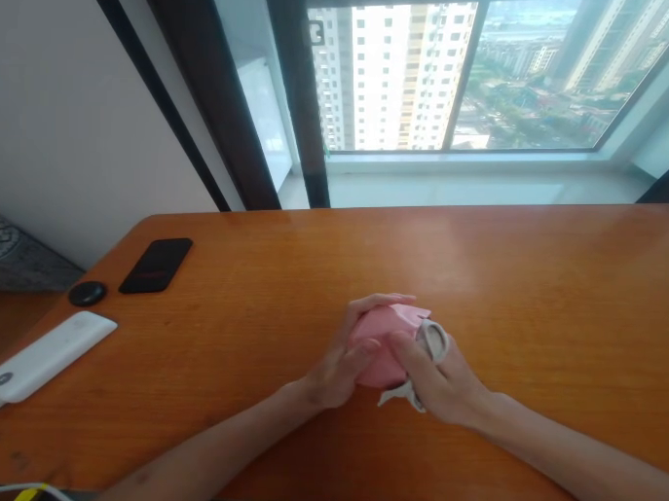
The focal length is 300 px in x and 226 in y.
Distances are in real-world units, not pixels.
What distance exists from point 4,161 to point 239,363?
1318 millimetres

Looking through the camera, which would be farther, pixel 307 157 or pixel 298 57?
pixel 307 157

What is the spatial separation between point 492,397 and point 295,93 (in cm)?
69.7

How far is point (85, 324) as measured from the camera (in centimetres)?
44.8

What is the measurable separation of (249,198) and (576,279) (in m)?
0.715

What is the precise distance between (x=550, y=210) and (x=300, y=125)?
1.889 ft

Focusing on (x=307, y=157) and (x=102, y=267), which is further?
(x=307, y=157)

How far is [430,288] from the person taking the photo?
45.7 centimetres

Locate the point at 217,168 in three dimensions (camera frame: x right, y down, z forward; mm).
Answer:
(-246, -229, 669)

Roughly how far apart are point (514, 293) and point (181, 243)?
61.0 centimetres

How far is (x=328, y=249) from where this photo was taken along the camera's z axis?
0.553 metres

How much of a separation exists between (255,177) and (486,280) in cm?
58.9

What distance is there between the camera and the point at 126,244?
2.108ft

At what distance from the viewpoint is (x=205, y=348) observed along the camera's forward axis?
1.387 ft

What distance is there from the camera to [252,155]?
27.54 inches

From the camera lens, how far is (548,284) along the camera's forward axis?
44.0 centimetres

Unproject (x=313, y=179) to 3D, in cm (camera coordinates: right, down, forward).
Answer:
(-4.9, -22.8, 75.3)

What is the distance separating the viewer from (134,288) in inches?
20.99

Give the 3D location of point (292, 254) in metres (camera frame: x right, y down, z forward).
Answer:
(-0.076, 0.010, 0.554)

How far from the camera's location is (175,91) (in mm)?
529
